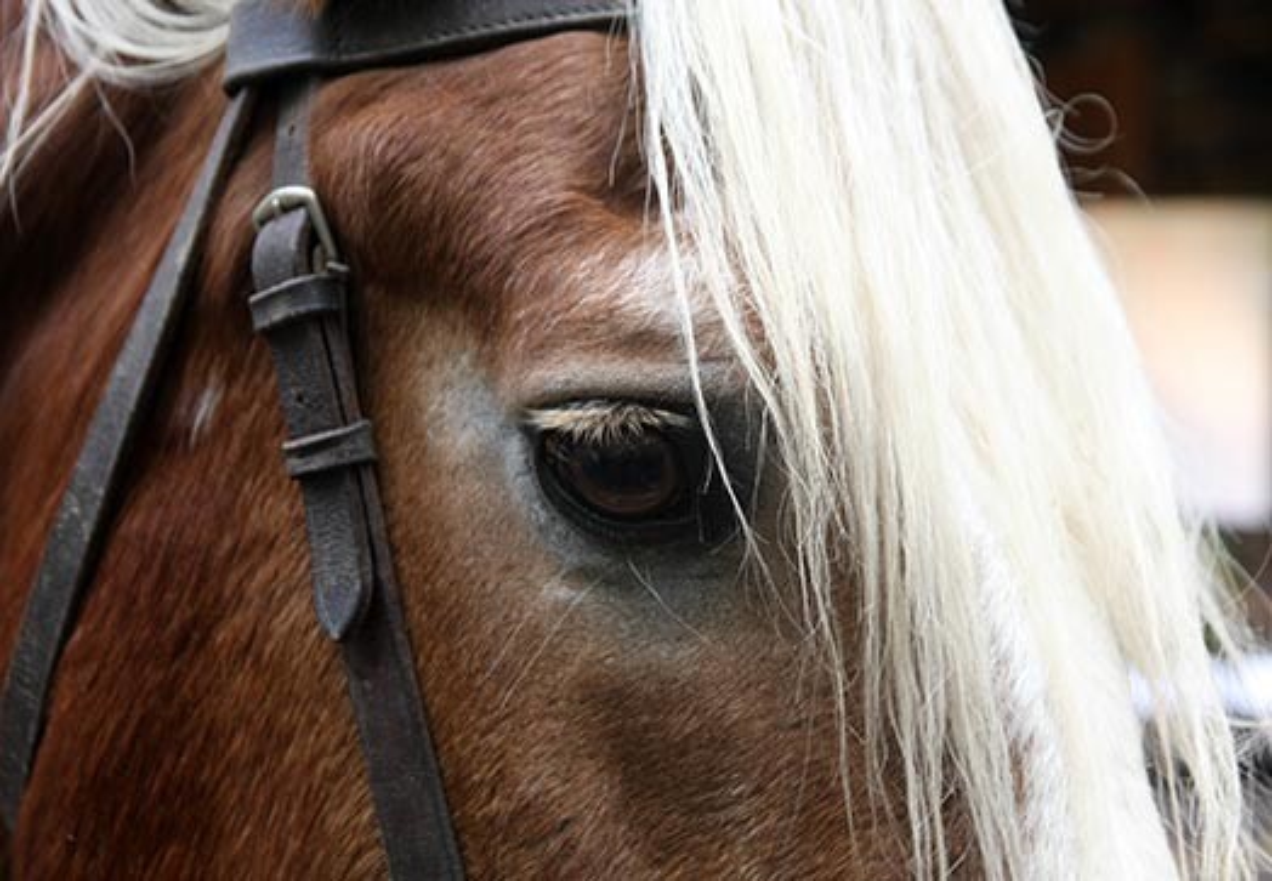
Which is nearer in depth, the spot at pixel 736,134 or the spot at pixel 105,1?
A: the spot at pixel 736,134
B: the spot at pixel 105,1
A

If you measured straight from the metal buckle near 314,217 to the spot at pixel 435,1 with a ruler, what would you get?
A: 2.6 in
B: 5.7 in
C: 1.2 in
A

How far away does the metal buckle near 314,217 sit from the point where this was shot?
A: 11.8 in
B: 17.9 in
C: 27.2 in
C

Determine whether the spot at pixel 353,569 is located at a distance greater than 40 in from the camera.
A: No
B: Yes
A

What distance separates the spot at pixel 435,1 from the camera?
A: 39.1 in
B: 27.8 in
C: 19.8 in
B

